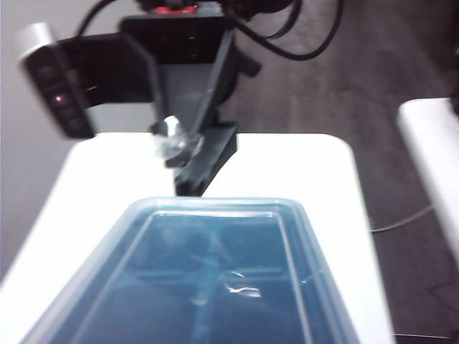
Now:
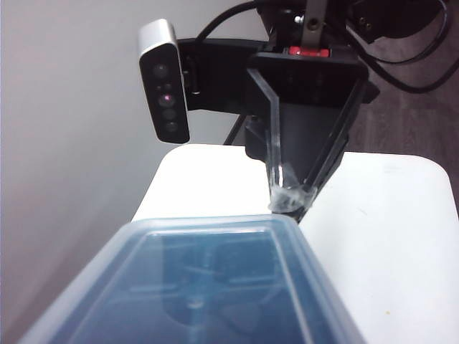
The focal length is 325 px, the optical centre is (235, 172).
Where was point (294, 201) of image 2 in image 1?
moved
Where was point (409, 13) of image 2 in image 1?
moved
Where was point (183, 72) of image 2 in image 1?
moved
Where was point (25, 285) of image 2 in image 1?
out of view
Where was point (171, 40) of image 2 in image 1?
moved
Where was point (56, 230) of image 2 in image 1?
out of view
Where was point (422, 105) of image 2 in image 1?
[340, 88]
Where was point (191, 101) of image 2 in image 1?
moved
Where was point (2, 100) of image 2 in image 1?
out of view
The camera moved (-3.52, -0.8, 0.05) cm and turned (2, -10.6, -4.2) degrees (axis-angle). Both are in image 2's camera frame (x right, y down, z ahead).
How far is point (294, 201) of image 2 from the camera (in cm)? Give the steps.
Same point in image 1: it moved, so can't triangulate
Depth by eye ≈ 14.9 cm
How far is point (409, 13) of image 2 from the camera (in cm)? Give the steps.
Same point in image 1: it moved, so can't triangulate
Depth by eye ≈ 22.0 cm
